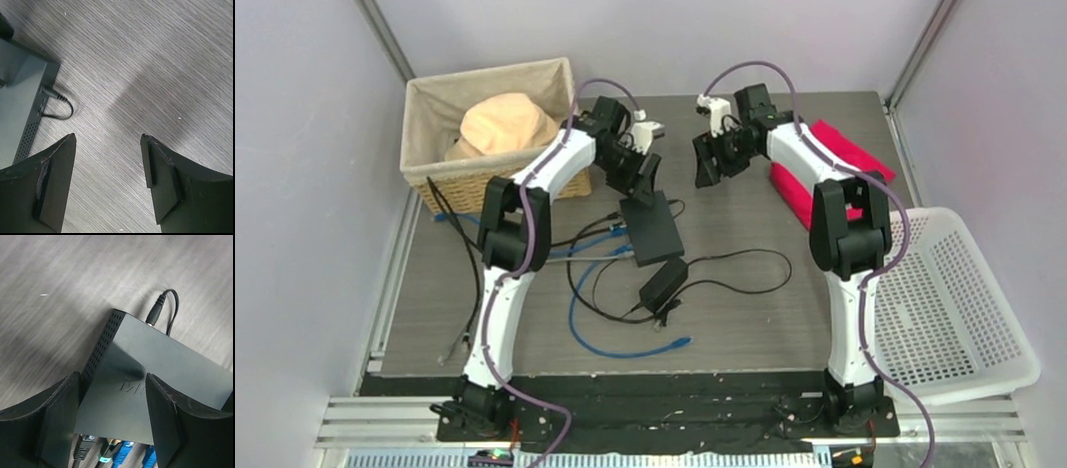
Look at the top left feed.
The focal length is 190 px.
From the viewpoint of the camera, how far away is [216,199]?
52 millimetres

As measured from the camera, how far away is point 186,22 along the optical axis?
16.4cm

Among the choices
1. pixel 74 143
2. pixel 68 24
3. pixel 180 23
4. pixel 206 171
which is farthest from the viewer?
pixel 68 24

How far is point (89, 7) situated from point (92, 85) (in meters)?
0.07

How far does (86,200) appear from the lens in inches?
9.15

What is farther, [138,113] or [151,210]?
[151,210]

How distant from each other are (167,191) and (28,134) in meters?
0.18

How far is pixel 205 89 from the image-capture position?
0.17 metres

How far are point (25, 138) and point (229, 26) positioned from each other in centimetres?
22.7

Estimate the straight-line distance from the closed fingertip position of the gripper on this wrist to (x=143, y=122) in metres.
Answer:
0.06

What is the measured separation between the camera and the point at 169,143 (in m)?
0.19

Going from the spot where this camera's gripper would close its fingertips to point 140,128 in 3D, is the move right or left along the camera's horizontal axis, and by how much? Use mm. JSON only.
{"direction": "right", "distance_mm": 30}

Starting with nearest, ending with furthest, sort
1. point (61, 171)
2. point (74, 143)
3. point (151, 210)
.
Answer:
point (61, 171) → point (74, 143) → point (151, 210)

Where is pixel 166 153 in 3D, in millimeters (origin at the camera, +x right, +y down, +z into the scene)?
(27, 20, 103)

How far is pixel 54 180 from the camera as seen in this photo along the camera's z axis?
95mm

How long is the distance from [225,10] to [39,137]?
22.7cm

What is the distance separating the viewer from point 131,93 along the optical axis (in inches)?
7.46

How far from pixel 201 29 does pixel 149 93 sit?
0.07 meters

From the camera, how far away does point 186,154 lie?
0.621 feet

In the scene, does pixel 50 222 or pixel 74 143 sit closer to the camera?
pixel 50 222

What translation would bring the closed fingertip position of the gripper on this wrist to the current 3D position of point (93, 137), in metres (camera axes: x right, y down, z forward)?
(-0.020, 0.006, 0.062)

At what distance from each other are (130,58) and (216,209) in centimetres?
15.4

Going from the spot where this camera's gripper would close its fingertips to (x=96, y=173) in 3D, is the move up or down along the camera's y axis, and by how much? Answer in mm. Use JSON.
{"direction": "down", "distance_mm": 48}

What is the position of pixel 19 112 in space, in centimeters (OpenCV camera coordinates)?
(-10.3, -0.4, 19.8)

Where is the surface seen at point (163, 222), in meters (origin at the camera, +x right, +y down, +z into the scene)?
(0.023, 0.051, 0.092)

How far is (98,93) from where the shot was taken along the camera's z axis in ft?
0.65
